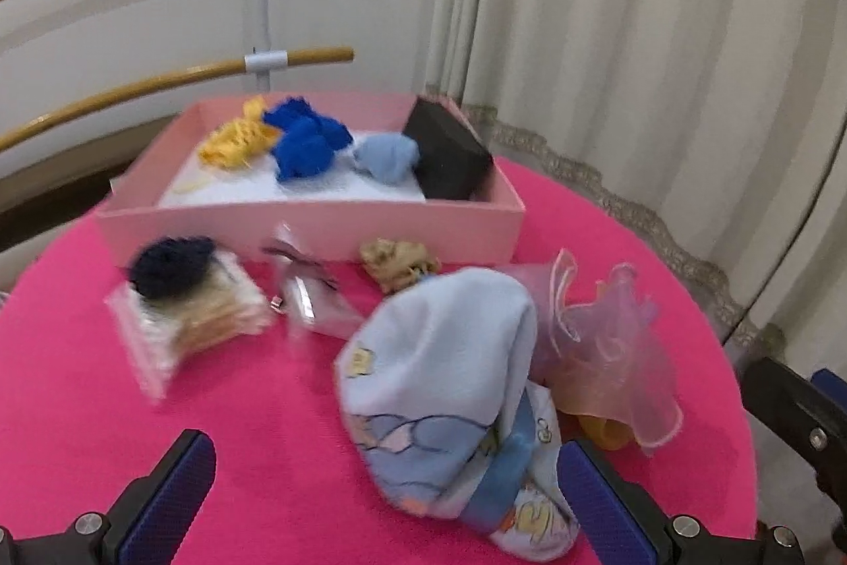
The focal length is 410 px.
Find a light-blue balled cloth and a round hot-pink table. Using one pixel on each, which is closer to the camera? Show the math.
Light-blue balled cloth: at (386, 159), depth ≈ 35.1 cm
Round hot-pink table: at (264, 453), depth ≈ 20.6 cm
Depths: 20.6 < 35.1
Answer: round hot-pink table
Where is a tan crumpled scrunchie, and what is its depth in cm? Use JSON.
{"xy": [399, 262], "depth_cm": 27.4}
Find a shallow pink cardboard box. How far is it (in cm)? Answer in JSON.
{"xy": [317, 232], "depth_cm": 28.8}
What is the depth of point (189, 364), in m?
0.238
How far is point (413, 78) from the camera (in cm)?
186.3
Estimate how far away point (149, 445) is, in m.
0.198
